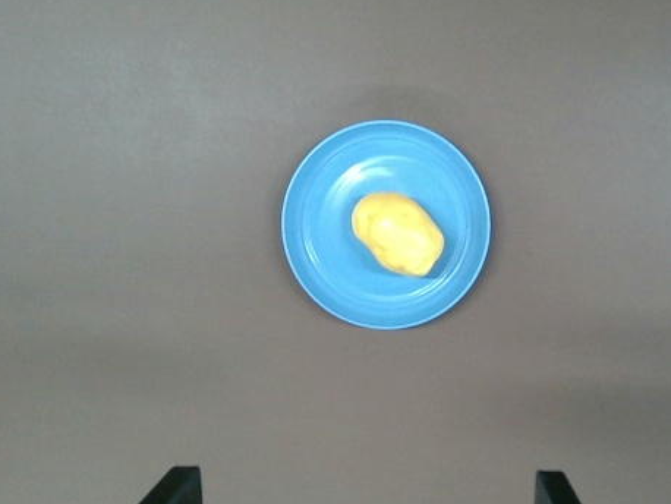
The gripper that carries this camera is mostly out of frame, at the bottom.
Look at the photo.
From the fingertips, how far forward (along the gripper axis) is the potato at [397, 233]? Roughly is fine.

36 cm

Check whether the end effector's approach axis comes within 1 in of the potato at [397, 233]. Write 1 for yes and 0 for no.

0

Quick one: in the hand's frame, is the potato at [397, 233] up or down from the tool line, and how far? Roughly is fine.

up 6 cm

